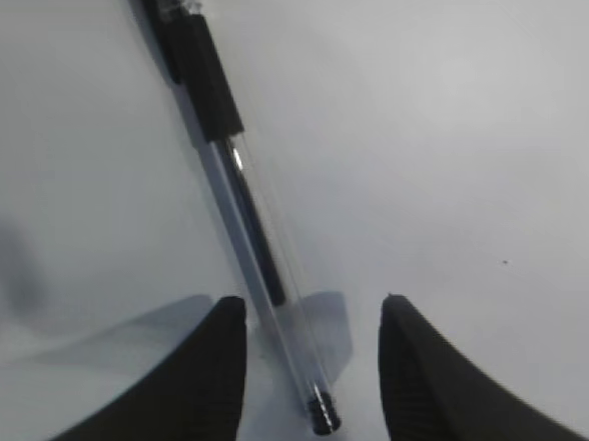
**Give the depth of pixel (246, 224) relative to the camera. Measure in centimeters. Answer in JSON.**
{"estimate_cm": 13.3}

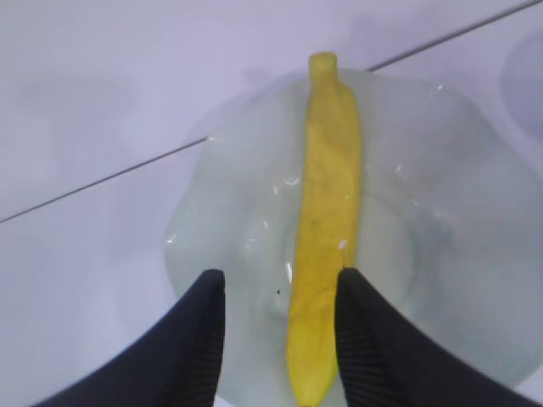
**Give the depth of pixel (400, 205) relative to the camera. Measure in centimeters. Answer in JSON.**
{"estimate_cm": 28.4}

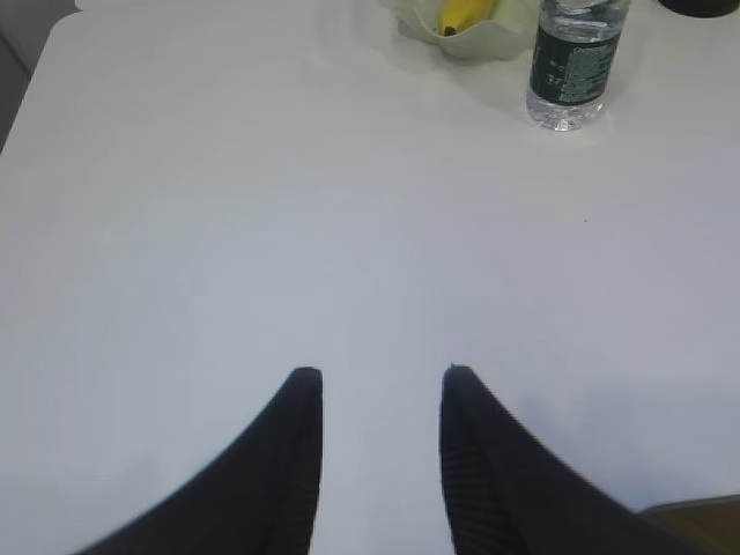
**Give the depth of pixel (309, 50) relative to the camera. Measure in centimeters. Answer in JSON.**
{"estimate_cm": 56.6}

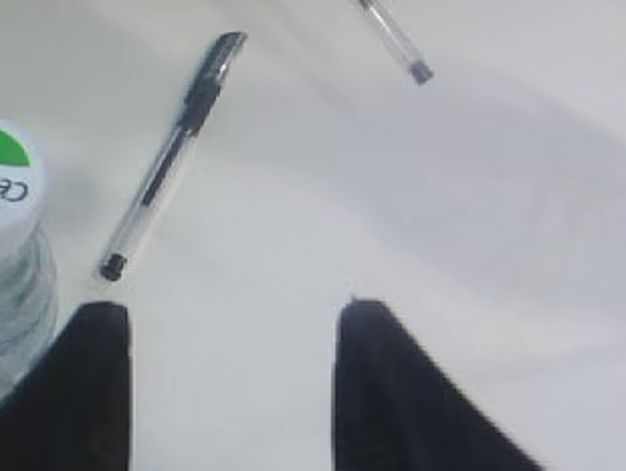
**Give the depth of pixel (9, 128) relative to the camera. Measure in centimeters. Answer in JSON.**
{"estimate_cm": 21.6}

